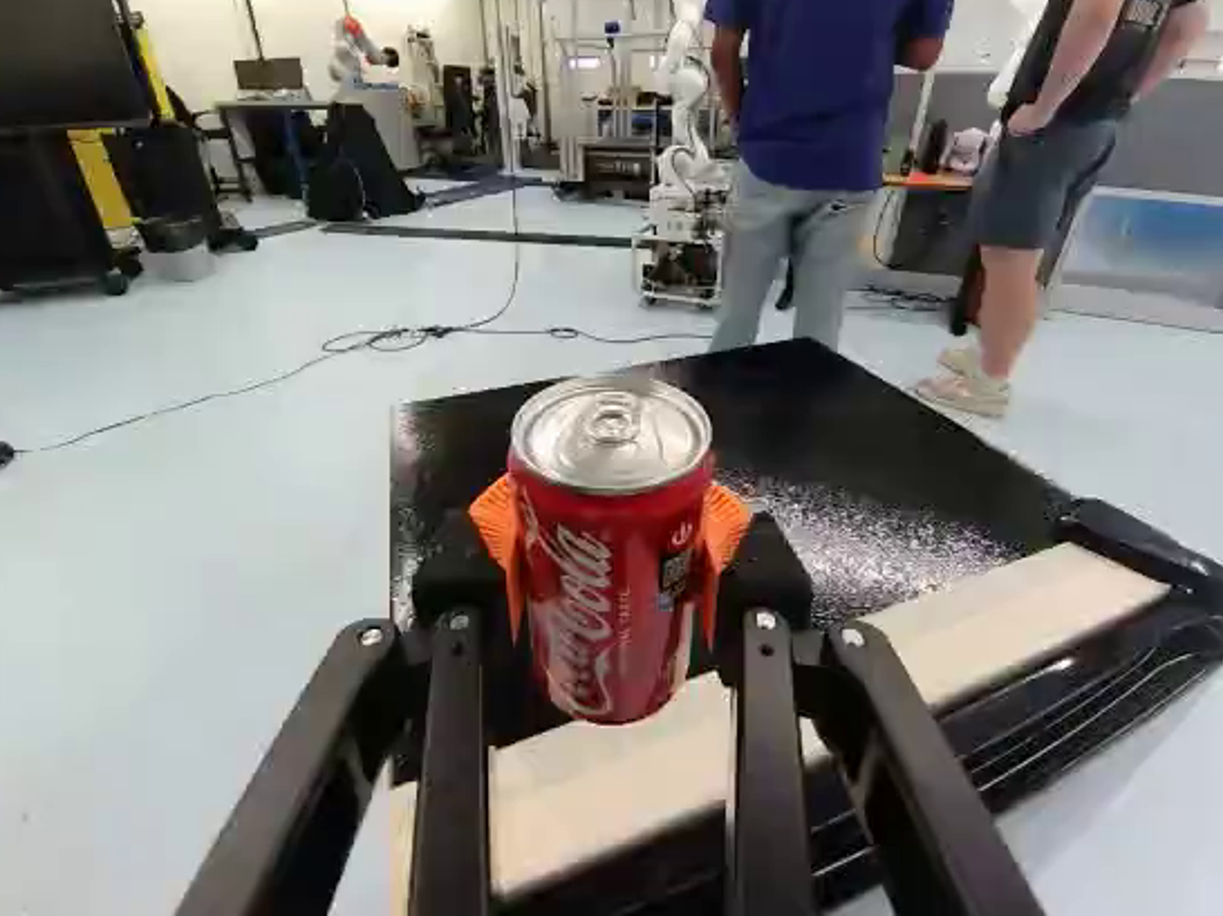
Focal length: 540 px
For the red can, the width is 4.9 centimetres.
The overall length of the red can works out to 11.3 centimetres.
